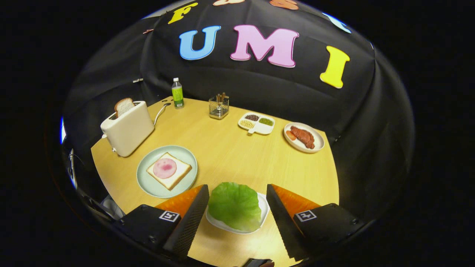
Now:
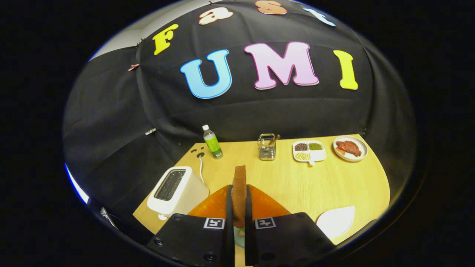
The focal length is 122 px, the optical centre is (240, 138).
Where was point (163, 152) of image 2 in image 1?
hidden
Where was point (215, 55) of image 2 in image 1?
[209, 29]
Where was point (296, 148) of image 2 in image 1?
[246, 117]
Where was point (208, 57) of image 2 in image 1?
[203, 29]
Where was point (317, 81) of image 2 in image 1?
[292, 65]
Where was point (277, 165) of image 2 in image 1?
[219, 124]
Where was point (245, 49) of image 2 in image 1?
[235, 27]
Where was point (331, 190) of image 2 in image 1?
[255, 162]
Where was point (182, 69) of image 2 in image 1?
[180, 36]
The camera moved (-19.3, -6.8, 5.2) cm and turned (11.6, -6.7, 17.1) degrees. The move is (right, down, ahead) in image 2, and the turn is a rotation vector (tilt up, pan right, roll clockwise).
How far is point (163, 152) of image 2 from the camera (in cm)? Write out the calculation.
Same point in image 1: hidden, so can't triangulate
Depth by eye ≈ 92.1 cm
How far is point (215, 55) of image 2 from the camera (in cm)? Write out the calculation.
Same point in image 1: (209, 29)
Lens distortion: too large to triangulate
Depth by eye ≈ 51.0 cm
